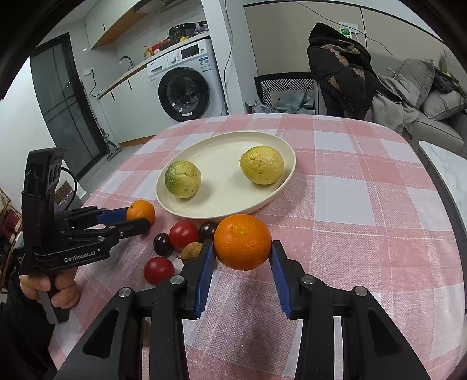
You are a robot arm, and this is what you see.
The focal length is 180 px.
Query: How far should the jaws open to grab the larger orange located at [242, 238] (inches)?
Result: That'd be about 1.4 inches.
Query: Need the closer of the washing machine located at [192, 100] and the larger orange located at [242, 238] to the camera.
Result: The larger orange is closest.
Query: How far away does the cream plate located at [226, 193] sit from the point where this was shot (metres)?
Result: Its depth is about 0.224 metres.
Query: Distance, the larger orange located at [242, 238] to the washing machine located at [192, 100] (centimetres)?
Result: I'd say 160.5 centimetres.
